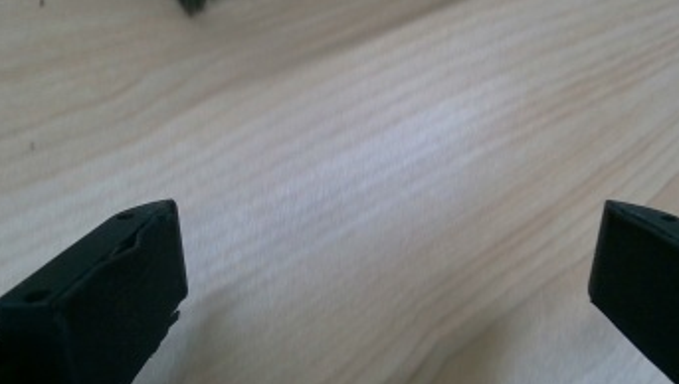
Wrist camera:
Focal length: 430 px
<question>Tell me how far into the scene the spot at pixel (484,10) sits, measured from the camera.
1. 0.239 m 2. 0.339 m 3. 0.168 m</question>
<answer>3</answer>
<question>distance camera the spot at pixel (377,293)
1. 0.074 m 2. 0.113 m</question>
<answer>2</answer>
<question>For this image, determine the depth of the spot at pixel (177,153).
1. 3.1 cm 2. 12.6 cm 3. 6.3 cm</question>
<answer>2</answer>
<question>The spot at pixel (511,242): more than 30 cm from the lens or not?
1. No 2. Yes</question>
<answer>1</answer>
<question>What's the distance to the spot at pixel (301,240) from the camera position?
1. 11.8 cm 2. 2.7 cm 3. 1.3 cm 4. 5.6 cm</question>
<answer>1</answer>
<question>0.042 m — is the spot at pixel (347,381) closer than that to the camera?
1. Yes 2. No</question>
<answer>2</answer>
